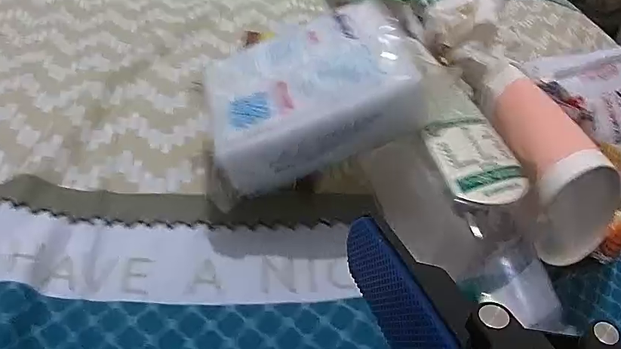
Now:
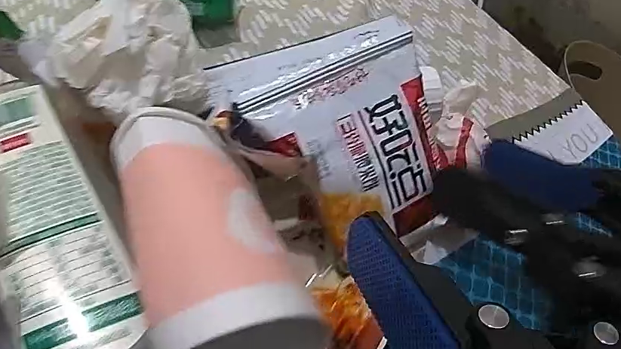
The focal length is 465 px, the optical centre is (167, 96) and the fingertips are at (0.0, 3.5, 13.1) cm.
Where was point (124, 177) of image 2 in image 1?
[497, 100]
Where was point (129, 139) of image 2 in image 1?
[500, 76]
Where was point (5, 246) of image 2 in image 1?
[433, 125]
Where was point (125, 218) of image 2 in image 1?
[500, 124]
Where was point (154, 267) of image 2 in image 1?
[535, 144]
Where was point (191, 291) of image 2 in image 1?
[564, 150]
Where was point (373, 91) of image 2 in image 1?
[620, 81]
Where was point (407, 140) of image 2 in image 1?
out of view
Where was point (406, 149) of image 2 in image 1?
out of view
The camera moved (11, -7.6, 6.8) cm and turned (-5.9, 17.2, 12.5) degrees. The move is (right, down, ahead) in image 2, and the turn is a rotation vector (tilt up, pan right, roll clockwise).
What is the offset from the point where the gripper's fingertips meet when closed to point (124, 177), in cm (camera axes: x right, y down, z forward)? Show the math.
Match in image 1: (497, 100)
Lens distortion: too large to triangulate
Depth ≈ 15.1 cm
Right of the camera = (x - centre x) × depth / focal length = (124 - 167) × 15.1 / 465 = -1.4 cm
Down from the camera = (y - centre y) × depth / focal length = (177 - 96) × 15.1 / 465 = 2.6 cm
Offset = (right, down, depth) - fingertips = (-1.4, 2.6, 15.1) - (0.0, 3.5, 13.1) = (-1.4, -0.9, 2.0) cm
If I closed now, would that point be between the fingertips? no
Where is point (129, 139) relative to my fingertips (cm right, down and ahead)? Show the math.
Match in image 1: (500, 76)
Lens distortion: too large to triangulate
Depth ≈ 15.8 cm
Right of the camera = (x - centre x) × depth / focal length = (129 - 167) × 15.8 / 465 = -1.3 cm
Down from the camera = (y - centre y) × depth / focal length = (139 - 96) × 15.8 / 465 = 1.5 cm
Offset = (right, down, depth) - fingertips = (-1.3, 1.5, 15.8) - (0.0, 3.5, 13.1) = (-1.3, -2.0, 2.7) cm
If I closed now, would that point be between the fingertips? no
